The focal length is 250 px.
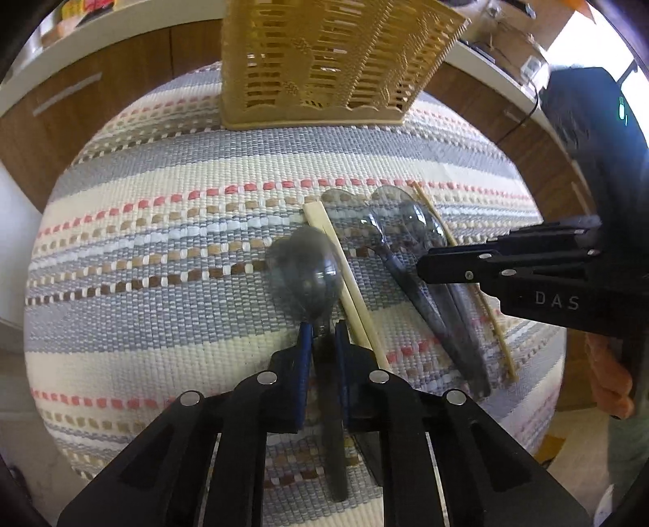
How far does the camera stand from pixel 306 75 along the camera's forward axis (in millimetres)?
140

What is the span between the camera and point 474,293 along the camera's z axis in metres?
0.174

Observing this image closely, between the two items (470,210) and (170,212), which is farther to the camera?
(470,210)

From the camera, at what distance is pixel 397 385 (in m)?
0.074

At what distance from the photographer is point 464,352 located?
0.503 ft

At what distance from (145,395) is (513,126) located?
88.4 centimetres

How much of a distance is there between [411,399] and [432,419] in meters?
0.011

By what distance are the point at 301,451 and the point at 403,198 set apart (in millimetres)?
190

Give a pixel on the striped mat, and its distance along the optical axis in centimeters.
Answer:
(162, 251), 12.7 centimeters

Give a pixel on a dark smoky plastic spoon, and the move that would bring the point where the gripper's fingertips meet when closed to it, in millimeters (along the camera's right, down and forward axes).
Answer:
(305, 270), offset (-10, -34, -2)

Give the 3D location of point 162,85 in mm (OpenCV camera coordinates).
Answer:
(-178, -202, 174)

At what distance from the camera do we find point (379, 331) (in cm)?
14.4

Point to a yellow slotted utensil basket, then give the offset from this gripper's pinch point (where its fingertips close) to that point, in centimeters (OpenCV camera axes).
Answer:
(325, 57), offset (0.1, -18.3, -0.3)

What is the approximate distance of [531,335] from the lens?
0.180 meters

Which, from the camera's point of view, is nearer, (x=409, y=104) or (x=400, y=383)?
(x=400, y=383)

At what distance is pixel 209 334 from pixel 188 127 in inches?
6.59

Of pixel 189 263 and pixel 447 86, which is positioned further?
pixel 447 86

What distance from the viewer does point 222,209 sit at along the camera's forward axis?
0.477 ft

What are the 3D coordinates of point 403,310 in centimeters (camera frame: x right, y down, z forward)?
(5.1, 2.7, 15.3)

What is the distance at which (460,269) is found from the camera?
0.125 m
